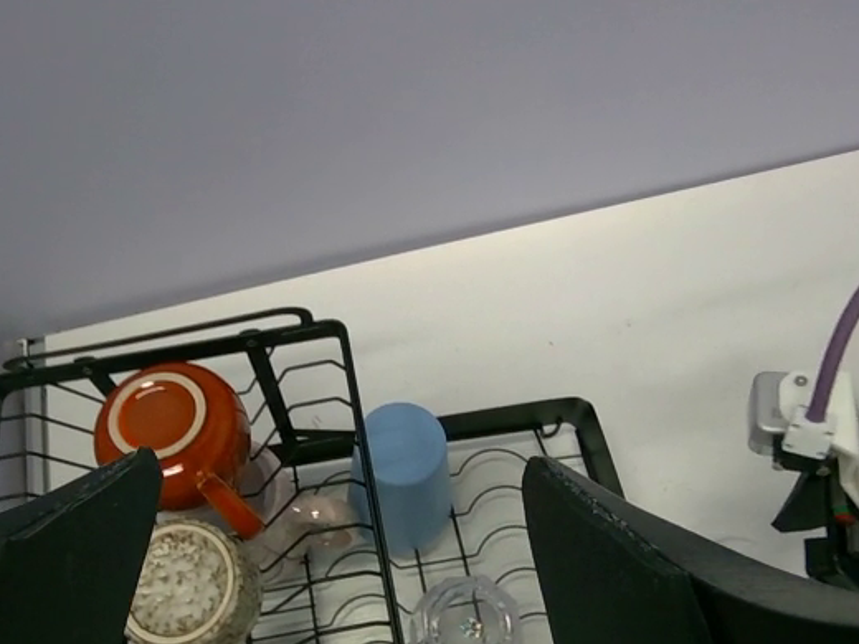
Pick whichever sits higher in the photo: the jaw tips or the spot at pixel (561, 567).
In the photo, the jaw tips appear higher than the spot at pixel (561, 567).
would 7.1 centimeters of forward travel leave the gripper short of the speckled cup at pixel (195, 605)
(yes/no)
no
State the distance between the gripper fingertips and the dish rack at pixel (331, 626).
The gap between the jaw tips and the dish rack at pixel (331, 626) is about 40.0 centimeters.
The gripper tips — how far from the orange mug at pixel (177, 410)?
From the end effector fingertips to the orange mug at pixel (177, 410) it is 20.6 centimeters.
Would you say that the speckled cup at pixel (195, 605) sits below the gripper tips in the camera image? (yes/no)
Yes.
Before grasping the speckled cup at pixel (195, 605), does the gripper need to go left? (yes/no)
yes
